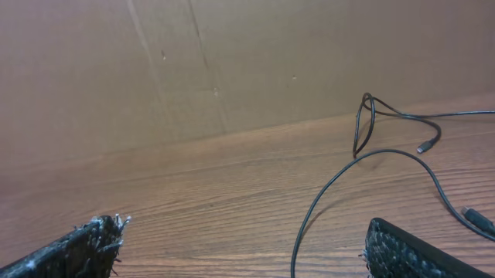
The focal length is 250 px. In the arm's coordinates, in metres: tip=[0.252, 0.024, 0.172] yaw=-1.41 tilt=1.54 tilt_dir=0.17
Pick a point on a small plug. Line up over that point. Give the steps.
Small plug: at (475, 217)
Spot straight below the gripper: below the image
Offset right in the image ≈ 0.213 m
Offset up in the image ≈ 0.136 m
Image right, in the arm's axes = (cos(yaw), sin(yaw)) = (cos(-1.41), sin(-1.41)) = (0.160, -0.987)
Image up, in the arm's axes = (-sin(yaw), cos(yaw)) = (0.987, 0.160)
Move = offset right × image right + offset up × image up = 0.213 × (0.160, -0.987) + 0.136 × (0.987, 0.160) = (0.168, -0.188) m
New position = tip + move = (0.252, 0.024) + (0.168, -0.188) = (0.420, -0.164) m
Length of the move = √(0.168² + (-0.188)²) = 0.252 m
Lined up before the move (within 0.02 m)? 0.252 ≥ 0.02, so no
